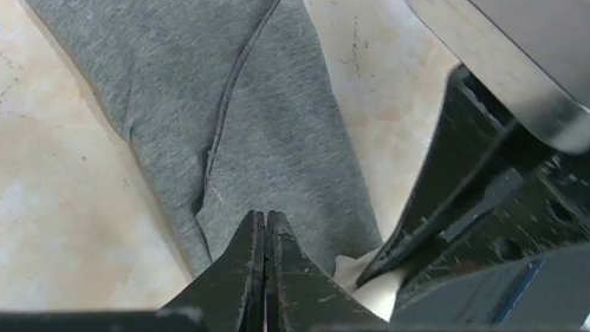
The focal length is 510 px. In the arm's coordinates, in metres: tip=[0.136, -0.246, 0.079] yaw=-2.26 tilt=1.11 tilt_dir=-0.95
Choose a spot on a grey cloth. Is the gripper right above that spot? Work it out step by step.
Grey cloth: pixel (179, 23)
Where the gripper would land: (192, 231)
Gap right in the picture ≈ -0.011 m
Gap up in the picture ≈ 0.084 m
Picture right, in the arm's axes = (cos(yaw), sin(yaw)) = (cos(-2.26), sin(-2.26)) = (-0.636, -0.772)
Picture up, in the arm's axes = (-sin(yaw), cos(yaw)) = (0.772, -0.636)
Move = gap right × picture right + gap up × picture up = -0.011 × (-0.636, -0.772) + 0.084 × (0.772, -0.636) = (0.072, -0.045) m
New position = tip + move = (0.136, -0.246) + (0.072, -0.045) = (0.208, -0.291) m
Distance to move = √(0.072² + (-0.045)²) = 0.085 m
Lined up (within 0.02 m)? 0.085 ≥ 0.02, so no
